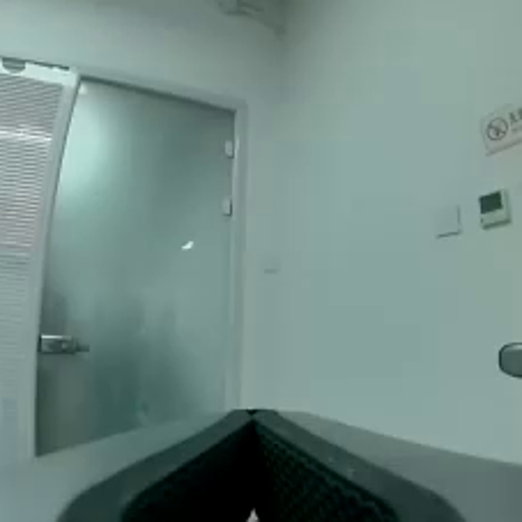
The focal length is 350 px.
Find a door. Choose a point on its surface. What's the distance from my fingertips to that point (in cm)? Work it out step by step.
Where the fingertips would meet: pixel (263, 406), depth ≈ 11.0 cm
Door: pixel (148, 286), depth ≈ 154.8 cm
Ahead = object depth - fingertip depth = 154.8 - 11.0 = 143.8 cm
Right of the fingertips ≈ -42.3 cm
Down from the fingertips ≈ 12.5 cm
Total distance = √(ahead² + right² + down²) = √(143.8² + (-42.3)² + 12.5²) = 150.4 cm
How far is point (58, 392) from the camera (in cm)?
129.5
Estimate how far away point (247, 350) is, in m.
1.654
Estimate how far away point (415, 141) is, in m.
1.090
